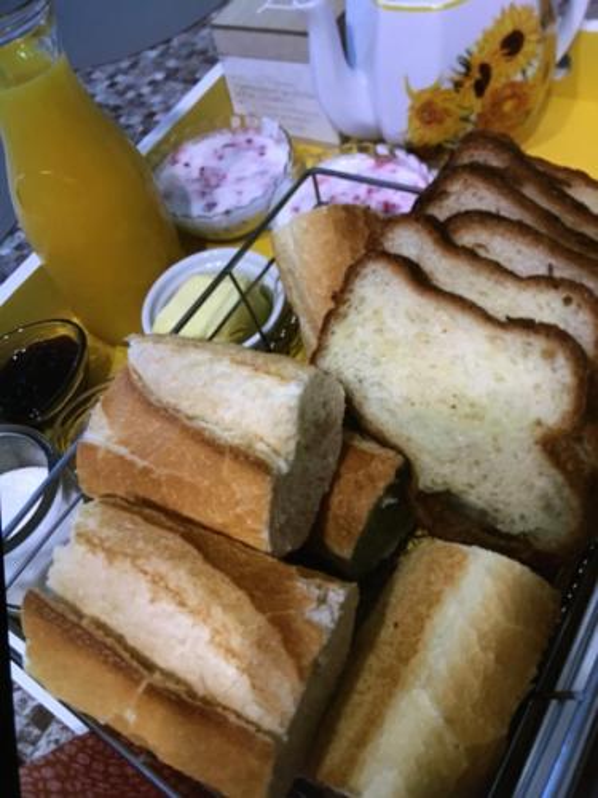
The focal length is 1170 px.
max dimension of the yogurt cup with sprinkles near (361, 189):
0.086 meters
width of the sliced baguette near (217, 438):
0.067 meters
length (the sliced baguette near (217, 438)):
0.094 meters
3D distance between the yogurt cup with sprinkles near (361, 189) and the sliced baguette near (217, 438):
0.228 meters
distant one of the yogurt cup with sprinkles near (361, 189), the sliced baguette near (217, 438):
the yogurt cup with sprinkles
